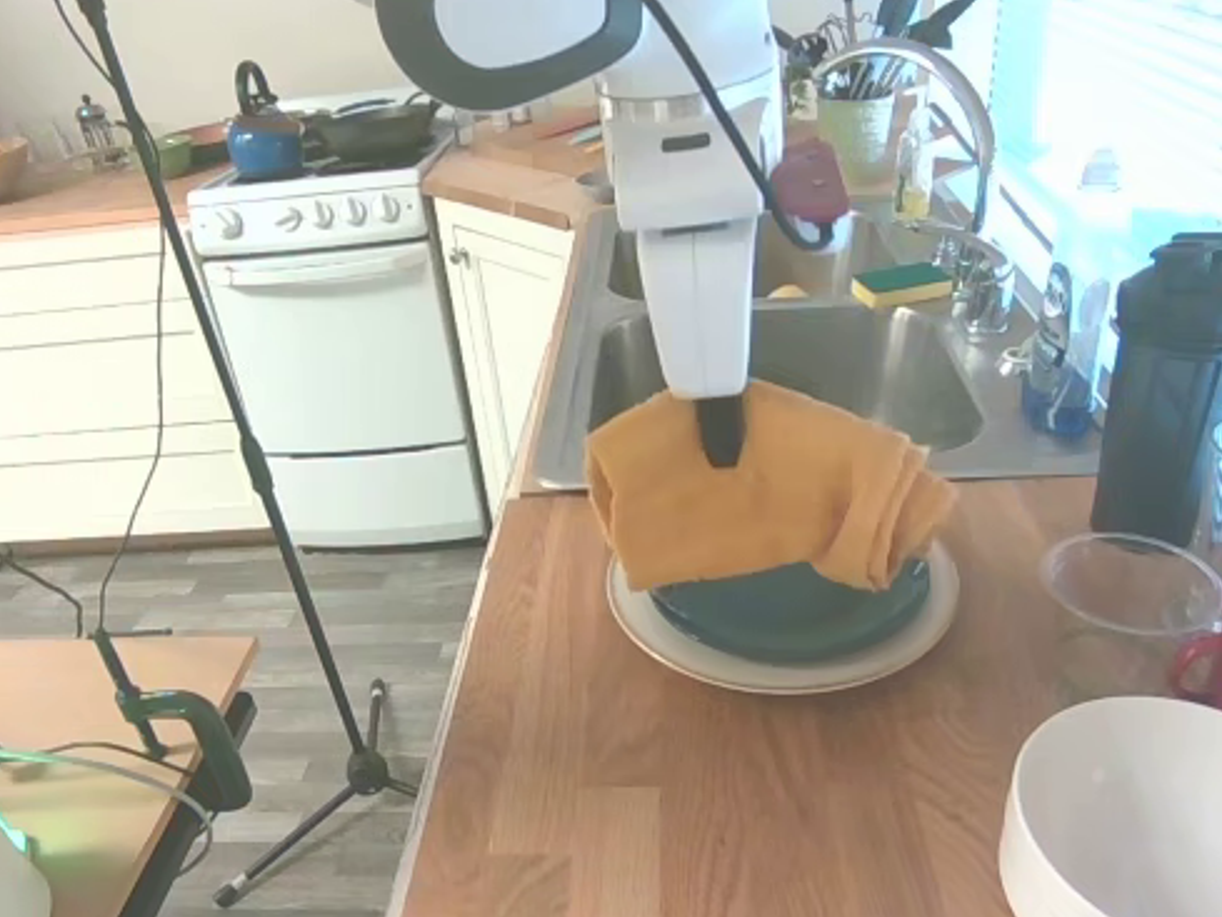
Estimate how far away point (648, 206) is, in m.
0.422
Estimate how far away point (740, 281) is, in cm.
42.7
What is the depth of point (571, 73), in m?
0.417
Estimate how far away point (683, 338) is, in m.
0.443
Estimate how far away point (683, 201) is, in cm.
41.9
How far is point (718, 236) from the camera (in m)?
0.428
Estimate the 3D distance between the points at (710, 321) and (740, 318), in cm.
1.3
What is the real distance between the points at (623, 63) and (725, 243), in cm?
9.2
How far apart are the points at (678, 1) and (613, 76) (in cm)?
4.4
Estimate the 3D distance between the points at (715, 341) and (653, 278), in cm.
4.0
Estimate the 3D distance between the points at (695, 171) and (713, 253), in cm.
3.6
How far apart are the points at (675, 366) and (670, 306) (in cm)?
2.9
